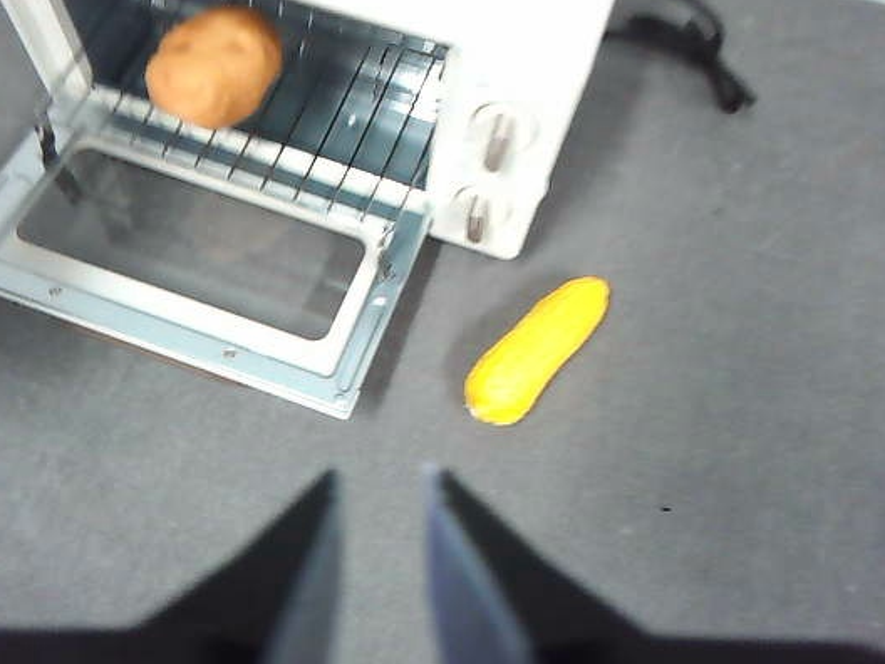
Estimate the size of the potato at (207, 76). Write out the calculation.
Physical span ≈ 8.2 cm
Edges: (181, 120), (251, 7)
Span in the image = √((251 − 181)² + (120 − 7)²) = 133 px
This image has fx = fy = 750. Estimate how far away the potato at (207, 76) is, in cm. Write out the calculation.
Distance from the camera = focal length × physical span ÷ span in the image = 750 × 8.2 ÷ 133 = 46.2 cm
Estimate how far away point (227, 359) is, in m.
0.471
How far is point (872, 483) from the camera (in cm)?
50.6
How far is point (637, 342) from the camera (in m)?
0.542
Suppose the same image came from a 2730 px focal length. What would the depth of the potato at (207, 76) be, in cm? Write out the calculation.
Distance from the camera = focal length × physical span ÷ span in the image = 2730 × 8.2 ÷ 133 = 168.3 cm
